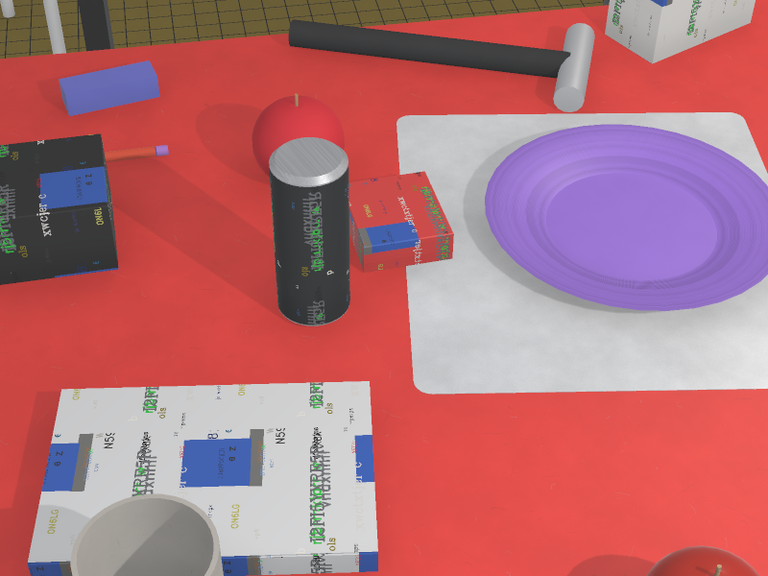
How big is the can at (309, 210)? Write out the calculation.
Physical size ≈ 13.8 cm
Opposite edges: (307, 137), (313, 325)
Size in the image = √((313 - 307)² + (325 - 137)²) = 188 px
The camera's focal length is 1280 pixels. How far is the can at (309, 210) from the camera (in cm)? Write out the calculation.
Distance from the camera = focal length × physical size / size in the image = 1280 × 13.8 / 188 = 94.0 cm
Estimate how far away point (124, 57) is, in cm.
118.8
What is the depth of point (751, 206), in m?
1.006
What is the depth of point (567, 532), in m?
0.786
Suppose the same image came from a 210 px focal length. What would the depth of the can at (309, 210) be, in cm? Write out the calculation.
Distance from the camera = focal length × physical size / size in the image = 210 × 13.8 / 188 = 15.4 cm
